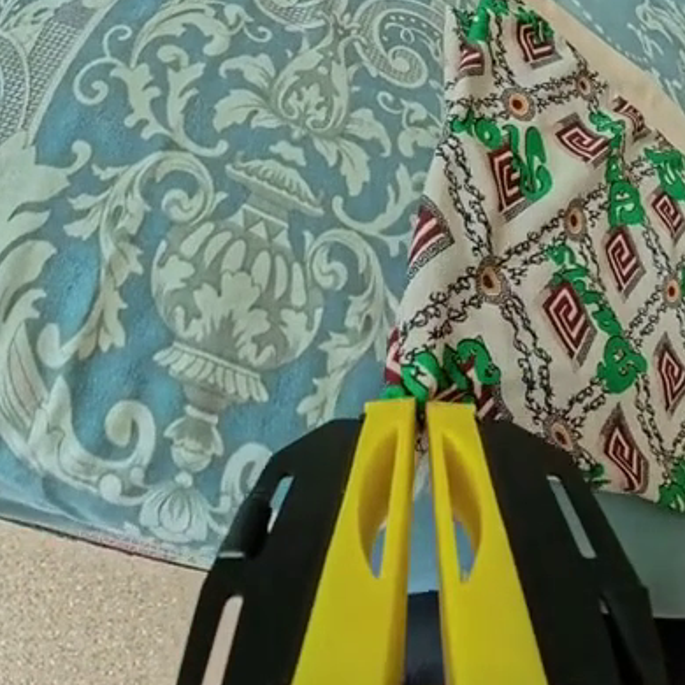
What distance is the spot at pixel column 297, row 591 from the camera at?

2.9 in

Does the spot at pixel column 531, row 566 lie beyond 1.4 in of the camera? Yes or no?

yes

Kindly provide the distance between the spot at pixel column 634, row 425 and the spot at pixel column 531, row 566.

10.0 in

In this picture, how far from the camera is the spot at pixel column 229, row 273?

8.2 in

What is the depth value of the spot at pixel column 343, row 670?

2.3 in

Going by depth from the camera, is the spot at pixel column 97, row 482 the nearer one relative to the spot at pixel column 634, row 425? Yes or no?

yes

